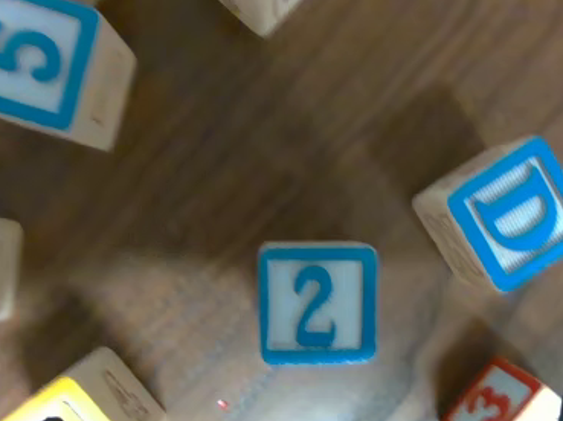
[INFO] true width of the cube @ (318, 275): 1.2 inches
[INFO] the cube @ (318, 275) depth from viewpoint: 5.0 inches
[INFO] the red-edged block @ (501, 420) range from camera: 5.4 inches
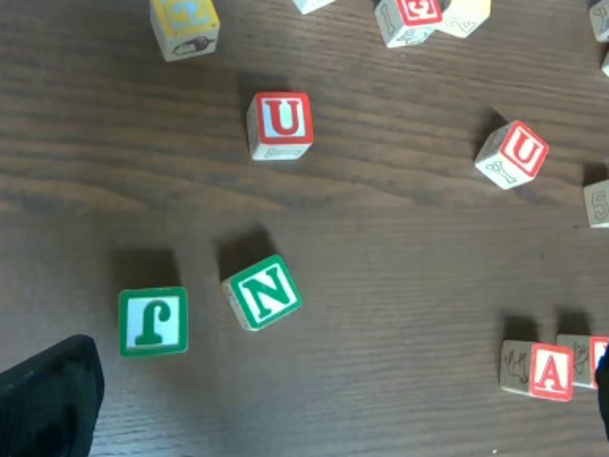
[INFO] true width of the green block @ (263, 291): 1.2 inches
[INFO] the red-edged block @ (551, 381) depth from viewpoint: 11.8 inches
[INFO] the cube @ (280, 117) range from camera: 11.1 inches
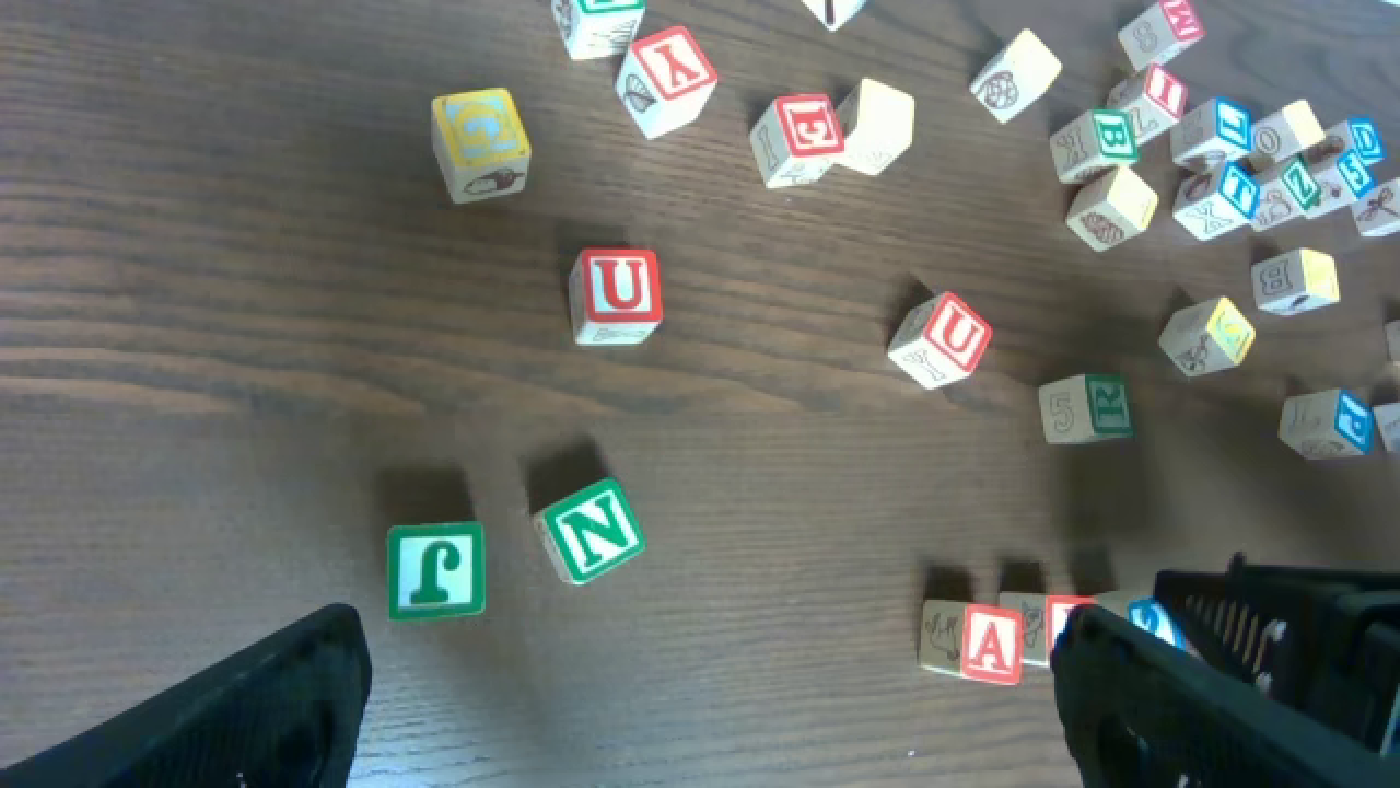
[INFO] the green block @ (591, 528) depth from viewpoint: 9.9 inches
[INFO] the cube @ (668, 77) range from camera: 12.0 inches
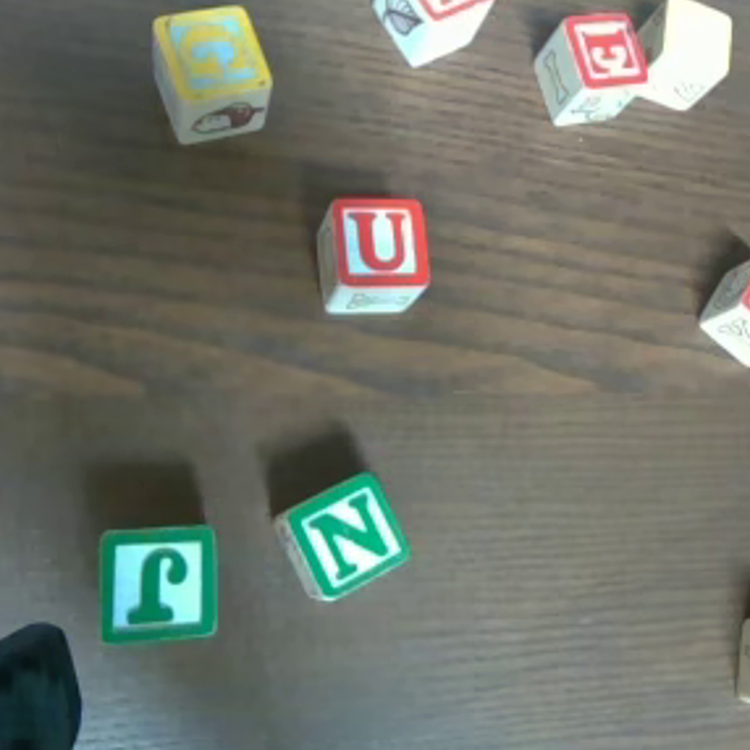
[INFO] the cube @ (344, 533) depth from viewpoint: 9.9 inches
